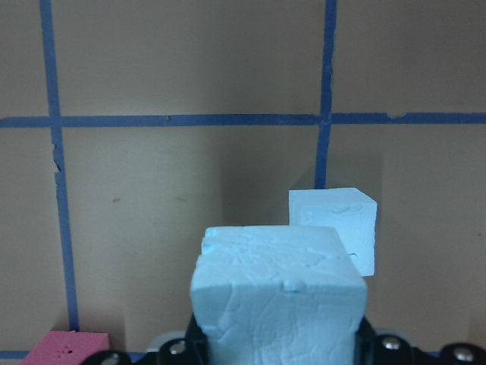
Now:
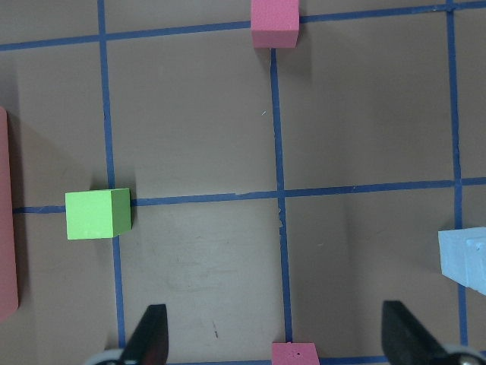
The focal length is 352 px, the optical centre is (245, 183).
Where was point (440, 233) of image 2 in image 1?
[290, 193]
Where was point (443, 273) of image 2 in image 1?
hidden
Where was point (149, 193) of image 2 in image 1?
out of view
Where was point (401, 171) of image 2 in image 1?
[240, 96]
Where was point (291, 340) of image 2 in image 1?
[76, 328]
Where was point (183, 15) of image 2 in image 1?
out of view
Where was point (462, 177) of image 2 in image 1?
[333, 111]
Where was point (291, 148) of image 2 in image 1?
[68, 48]
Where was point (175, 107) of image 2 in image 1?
out of view
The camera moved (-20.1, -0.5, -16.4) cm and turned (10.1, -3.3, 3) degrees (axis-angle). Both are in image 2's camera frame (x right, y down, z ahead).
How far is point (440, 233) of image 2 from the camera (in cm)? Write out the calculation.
Same point in image 1: (290, 193)
Lens distortion: small
With the camera's turn undone = (290, 193) rotated by (-10.1, 3.3, -3) degrees = (314, 253)
Shift in x = 314 - 440 = -126 px
Pixels from centre = 314 - 245 = 69 px
Depth = (focal length · move right - pixels from centre · move ahead) / shift = (352 · (-20.1) - 69 · (-16.4)) / (-126) = (-7075.2 - (-1131.6)) / (-126) = -5943.6 / (-126) = 47.2 cm
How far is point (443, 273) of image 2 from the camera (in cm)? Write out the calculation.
Same point in image 1: hidden, so can't triangulate
Depth by eye ≈ 47.4 cm
